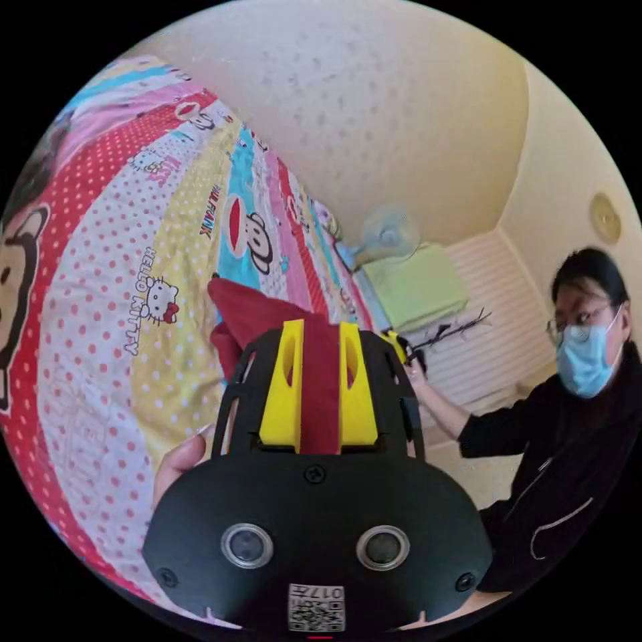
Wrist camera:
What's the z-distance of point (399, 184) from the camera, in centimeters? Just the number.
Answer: 127
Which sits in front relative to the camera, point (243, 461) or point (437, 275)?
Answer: point (243, 461)
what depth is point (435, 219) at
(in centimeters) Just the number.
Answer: 174
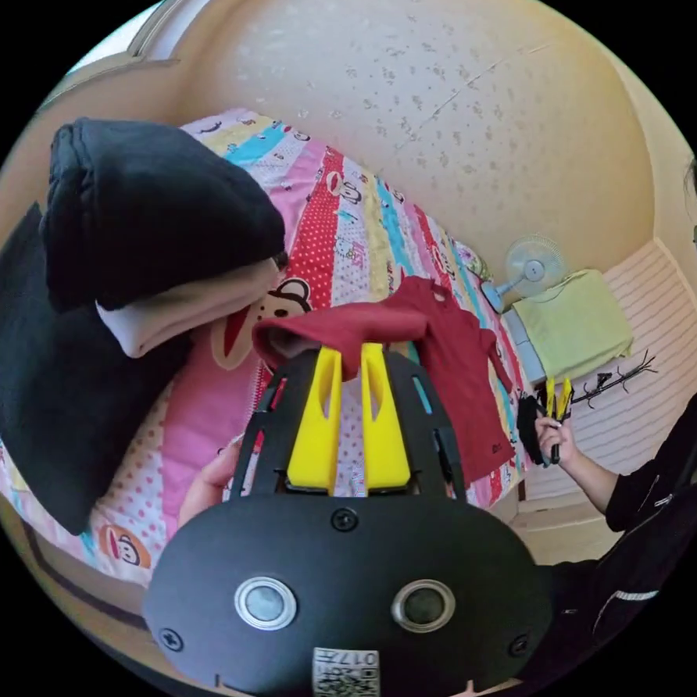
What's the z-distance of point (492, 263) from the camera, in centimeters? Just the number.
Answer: 164
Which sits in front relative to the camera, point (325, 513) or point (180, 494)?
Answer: point (325, 513)
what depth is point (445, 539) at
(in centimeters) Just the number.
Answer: 4
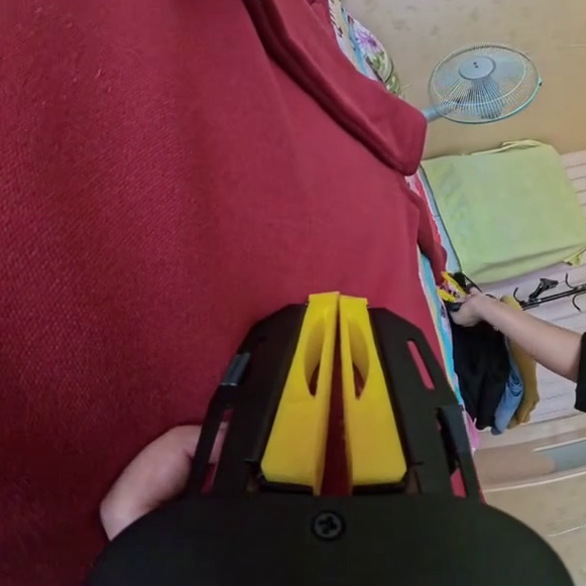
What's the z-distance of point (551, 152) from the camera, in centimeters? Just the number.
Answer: 144
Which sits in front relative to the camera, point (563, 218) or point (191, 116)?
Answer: point (191, 116)
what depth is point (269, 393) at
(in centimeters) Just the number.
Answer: 8
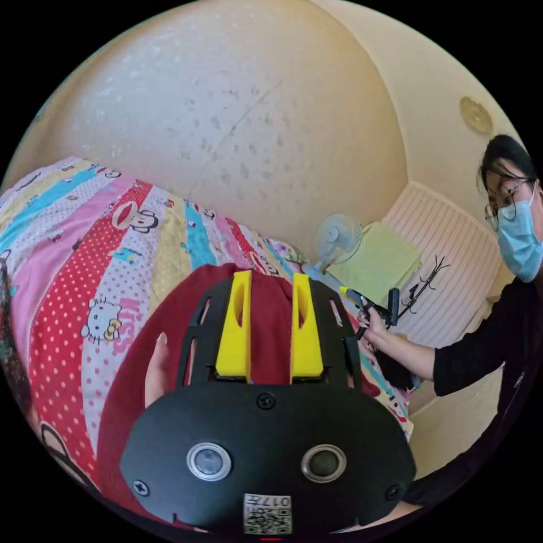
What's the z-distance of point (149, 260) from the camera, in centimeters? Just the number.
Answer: 35
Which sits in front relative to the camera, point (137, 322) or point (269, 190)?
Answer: point (137, 322)
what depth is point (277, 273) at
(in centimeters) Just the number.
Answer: 92
